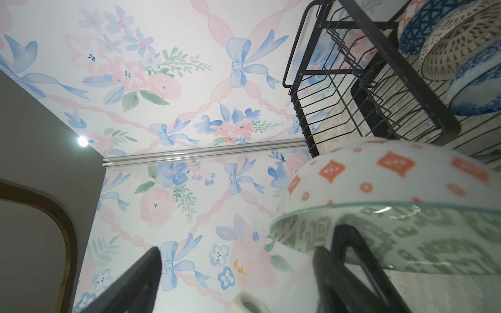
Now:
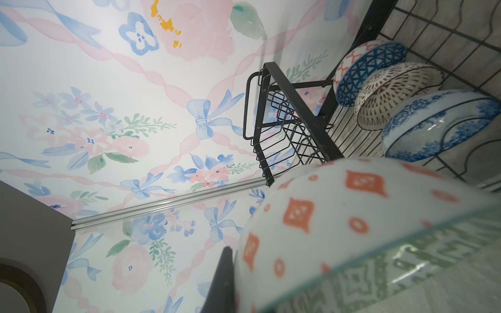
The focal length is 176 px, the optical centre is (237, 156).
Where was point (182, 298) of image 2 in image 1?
[202, 236]
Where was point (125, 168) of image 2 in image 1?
[156, 110]
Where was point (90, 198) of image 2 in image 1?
[120, 137]
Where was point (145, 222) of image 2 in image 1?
[169, 168]
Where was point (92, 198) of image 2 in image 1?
[123, 138]
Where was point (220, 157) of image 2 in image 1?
[247, 111]
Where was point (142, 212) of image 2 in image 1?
[166, 159]
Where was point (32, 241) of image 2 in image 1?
[62, 178]
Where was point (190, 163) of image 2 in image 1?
[218, 114]
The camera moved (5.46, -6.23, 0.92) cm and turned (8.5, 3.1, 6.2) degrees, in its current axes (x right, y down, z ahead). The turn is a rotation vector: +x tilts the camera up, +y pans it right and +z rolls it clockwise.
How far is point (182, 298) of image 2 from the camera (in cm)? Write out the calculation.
Same point in image 1: (202, 236)
Lens distortion: small, but non-square pixels can throw off triangulation
Depth by eye: about 60.6 cm
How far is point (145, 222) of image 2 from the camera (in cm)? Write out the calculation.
Same point in image 1: (169, 168)
Lens distortion: small, but non-square pixels can throw off triangulation
Depth by eye: about 74.7 cm
